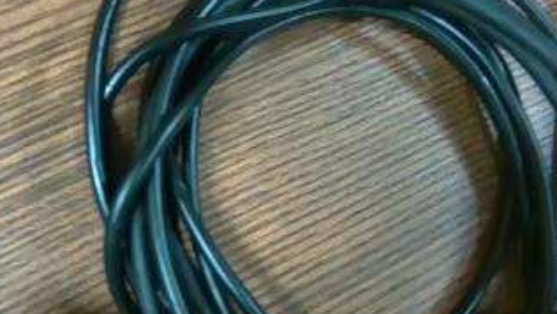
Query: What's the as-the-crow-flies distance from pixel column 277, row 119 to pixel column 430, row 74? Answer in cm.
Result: Around 4.2 cm.
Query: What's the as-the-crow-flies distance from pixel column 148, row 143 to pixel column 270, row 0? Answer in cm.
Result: Around 4.7 cm.
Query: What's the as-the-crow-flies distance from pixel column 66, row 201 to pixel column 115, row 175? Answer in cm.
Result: Around 1.2 cm.
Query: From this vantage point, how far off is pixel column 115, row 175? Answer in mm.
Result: Somewhere near 121 mm.
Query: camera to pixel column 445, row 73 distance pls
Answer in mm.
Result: That's 150 mm.
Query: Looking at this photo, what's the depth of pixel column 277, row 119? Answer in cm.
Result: 13.5 cm from the camera.
